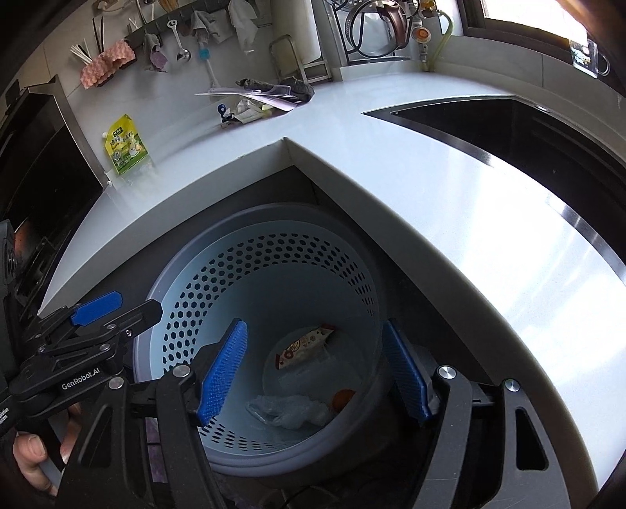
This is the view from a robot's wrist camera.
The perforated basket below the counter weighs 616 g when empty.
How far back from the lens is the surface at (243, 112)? 31.9 cm.
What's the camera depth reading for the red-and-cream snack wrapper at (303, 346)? 39.8 cm.
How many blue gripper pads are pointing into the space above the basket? There are two blue gripper pads reaching in over the basket.
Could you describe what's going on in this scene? A hand-held gripper is reaching toward a round perforated basket tucked into the corner below a white kitchen counter. The basket holds a few bits of what looks like rubbish, including a wrapper and some clear plastic. Around it are a dark sink, a stove and utensils hanging on the wall.
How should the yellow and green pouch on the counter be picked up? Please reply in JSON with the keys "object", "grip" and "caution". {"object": "yellow and green pouch", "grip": "pinch it gently near the top edge and keep it upright", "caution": "avoid squeezing hard, as it may be open or could spill"}
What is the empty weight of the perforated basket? 616 g
